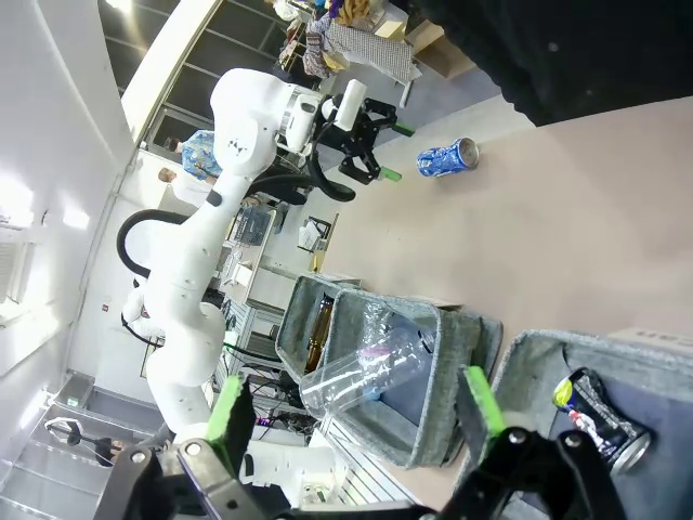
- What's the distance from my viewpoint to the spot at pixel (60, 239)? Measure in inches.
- The spot at pixel (60, 239) appears at a camera distance of 132.9in.
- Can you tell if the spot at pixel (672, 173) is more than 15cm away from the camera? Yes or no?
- yes
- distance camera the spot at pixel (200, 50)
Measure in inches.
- The distance between the lens and the spot at pixel (200, 50) is 212.4in.
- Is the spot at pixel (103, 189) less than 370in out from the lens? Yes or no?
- yes
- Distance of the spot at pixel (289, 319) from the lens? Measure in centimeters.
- Relative to the camera, the spot at pixel (289, 319) sits at a depth of 101.7cm.
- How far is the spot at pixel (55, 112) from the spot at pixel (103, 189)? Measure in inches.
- Taking depth into account, the spot at pixel (55, 112) and the spot at pixel (103, 189) are 98.0in apart.
